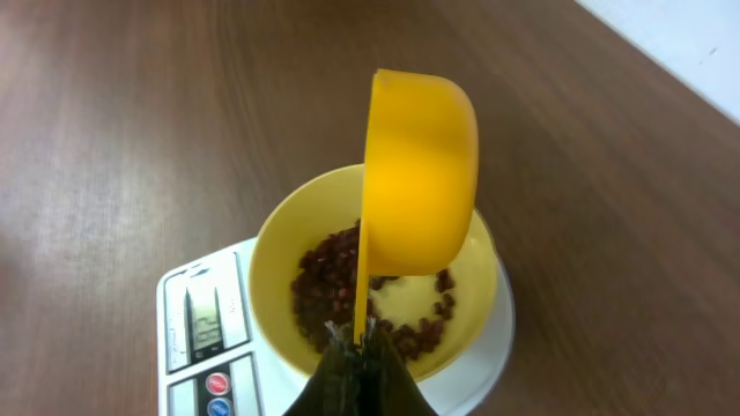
> 10 cm — is the point at column 41, row 306 closer than that to the camera? True or false?
False.
> distance camera the point at column 189, row 236
In centimetres, please. Just the number.
30.1
> Which is the more distant of the point at column 312, row 168 and the point at column 113, row 124?
point at column 113, row 124
> Judging from the image, how far is the point at column 113, row 124 from the point at column 570, row 191? In centimetres, please. Just the number.
44.0
> Is the point at column 570, row 191 more distant from the camera than 41 cm? True or false?
False.
> Can you see whether the point at column 704, row 203 or the point at column 527, row 357 is farther from the camera?
point at column 704, row 203
